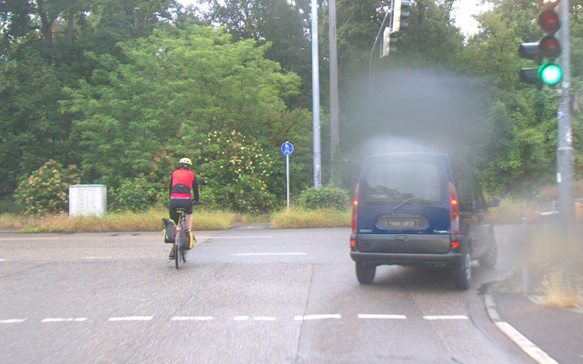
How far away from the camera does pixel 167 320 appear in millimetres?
7980

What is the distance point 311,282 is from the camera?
35.5ft

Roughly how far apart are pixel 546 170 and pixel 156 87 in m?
16.8

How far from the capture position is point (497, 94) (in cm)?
3399

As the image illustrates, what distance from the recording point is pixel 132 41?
3405 centimetres

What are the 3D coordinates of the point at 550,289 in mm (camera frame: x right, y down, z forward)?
(2951, 1171, 8260)

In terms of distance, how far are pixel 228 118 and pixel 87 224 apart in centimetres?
847

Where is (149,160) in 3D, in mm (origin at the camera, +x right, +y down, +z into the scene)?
(-5581, -811, 29414)

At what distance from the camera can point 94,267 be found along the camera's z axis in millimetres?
13000

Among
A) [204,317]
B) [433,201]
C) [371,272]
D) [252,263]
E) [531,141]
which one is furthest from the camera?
[531,141]

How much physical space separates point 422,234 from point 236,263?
4.45m

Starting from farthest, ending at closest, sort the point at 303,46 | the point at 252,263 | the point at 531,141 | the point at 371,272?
1. the point at 303,46
2. the point at 531,141
3. the point at 252,263
4. the point at 371,272

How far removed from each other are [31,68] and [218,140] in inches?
349

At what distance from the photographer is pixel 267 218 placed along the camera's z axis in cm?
2952

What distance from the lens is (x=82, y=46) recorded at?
1383 inches

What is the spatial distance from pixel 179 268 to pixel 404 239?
4317 mm

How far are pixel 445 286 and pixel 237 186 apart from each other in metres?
20.7

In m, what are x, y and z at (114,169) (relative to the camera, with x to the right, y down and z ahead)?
(-7.07, -0.46, 30.03)

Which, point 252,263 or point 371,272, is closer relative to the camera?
point 371,272

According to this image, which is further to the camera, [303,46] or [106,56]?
[303,46]

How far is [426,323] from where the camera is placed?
7.54 m

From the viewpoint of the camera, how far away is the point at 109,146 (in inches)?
1162

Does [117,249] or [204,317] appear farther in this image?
[117,249]
